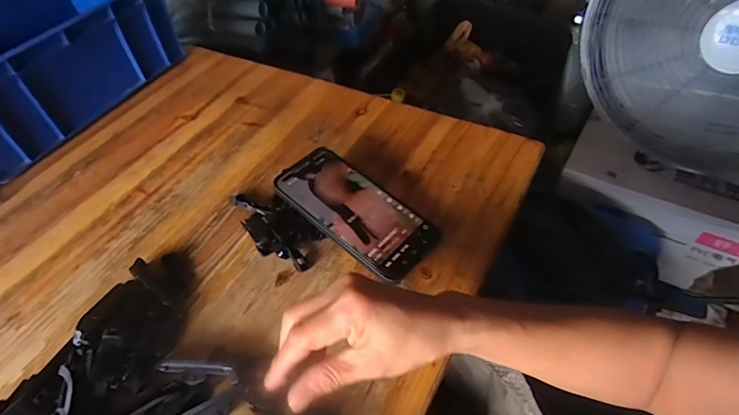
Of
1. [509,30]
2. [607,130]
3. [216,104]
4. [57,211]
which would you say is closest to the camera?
[57,211]

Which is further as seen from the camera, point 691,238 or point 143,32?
point 691,238

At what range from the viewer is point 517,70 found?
124.1 cm

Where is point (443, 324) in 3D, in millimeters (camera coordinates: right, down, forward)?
(48, 75, 272)

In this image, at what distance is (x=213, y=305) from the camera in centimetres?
38.5

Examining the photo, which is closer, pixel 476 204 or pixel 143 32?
pixel 476 204

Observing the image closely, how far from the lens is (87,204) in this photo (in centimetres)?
48.4

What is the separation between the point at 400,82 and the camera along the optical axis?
47.18 inches

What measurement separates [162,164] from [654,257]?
28.86 inches

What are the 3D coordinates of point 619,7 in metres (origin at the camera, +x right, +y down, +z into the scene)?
(0.428, -0.343, 0.740)

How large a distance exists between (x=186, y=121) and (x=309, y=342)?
1.451 feet

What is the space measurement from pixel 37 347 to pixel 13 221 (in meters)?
0.188

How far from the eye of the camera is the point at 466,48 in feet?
4.338

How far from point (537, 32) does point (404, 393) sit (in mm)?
1129

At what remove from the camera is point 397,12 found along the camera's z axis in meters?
1.413

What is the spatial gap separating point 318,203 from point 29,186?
38.3 cm

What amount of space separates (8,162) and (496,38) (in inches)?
46.28

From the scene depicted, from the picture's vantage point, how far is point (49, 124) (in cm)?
54.6

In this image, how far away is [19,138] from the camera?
0.516 metres

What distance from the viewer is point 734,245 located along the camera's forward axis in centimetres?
72.8

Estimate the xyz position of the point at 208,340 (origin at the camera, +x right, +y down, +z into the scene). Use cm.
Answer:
(-13.8, 11.4, 35.6)

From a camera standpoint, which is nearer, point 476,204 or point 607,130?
point 476,204

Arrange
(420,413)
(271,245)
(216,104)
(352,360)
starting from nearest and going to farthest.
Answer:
(352,360), (420,413), (271,245), (216,104)
